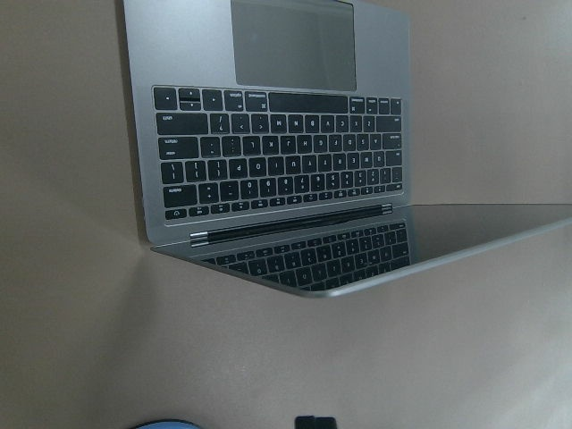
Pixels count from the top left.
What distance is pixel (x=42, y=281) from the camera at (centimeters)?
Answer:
Pixel (x=42, y=281) sits about 28.6 cm away.
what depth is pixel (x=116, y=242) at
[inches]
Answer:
Approximately 12.2 in.
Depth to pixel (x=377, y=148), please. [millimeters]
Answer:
I'd estimate 444 mm.
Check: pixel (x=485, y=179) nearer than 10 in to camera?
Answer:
Nope
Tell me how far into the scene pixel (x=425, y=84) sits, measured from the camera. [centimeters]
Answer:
The depth is 49.5 cm.
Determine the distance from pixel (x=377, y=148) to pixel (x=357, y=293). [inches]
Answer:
approx 6.3 in
